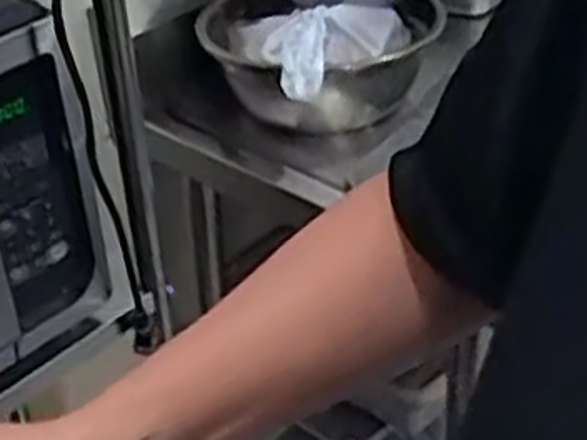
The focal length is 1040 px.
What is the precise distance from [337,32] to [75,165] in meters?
0.436

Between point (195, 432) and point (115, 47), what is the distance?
1.558 ft

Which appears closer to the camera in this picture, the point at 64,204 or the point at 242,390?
the point at 242,390

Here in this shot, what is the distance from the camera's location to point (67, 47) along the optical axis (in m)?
0.744

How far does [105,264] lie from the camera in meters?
0.866

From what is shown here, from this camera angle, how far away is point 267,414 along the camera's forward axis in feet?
1.373

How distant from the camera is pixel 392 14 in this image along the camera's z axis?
119.3 cm

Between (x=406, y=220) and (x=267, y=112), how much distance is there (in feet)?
2.557

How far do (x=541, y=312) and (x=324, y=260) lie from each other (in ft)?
0.474

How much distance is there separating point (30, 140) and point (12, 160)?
22mm

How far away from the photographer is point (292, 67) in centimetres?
109.6

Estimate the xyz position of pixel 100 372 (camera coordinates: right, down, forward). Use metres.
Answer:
(-0.163, 0.129, 0.877)

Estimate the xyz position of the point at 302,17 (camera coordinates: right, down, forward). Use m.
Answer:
(0.010, -0.223, 1.152)

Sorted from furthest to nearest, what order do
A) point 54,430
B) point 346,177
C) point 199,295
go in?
point 199,295, point 346,177, point 54,430

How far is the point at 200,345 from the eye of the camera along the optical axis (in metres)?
0.411

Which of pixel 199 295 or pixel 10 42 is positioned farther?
pixel 199 295

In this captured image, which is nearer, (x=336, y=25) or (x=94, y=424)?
(x=94, y=424)

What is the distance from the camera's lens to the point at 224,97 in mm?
1224

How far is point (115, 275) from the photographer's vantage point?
880 millimetres

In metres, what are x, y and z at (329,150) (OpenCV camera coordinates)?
(0.041, -0.079, 1.189)

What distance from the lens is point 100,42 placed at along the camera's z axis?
31.08 inches

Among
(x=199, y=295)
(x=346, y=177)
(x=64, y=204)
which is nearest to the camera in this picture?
(x=64, y=204)

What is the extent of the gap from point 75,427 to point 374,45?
863 mm
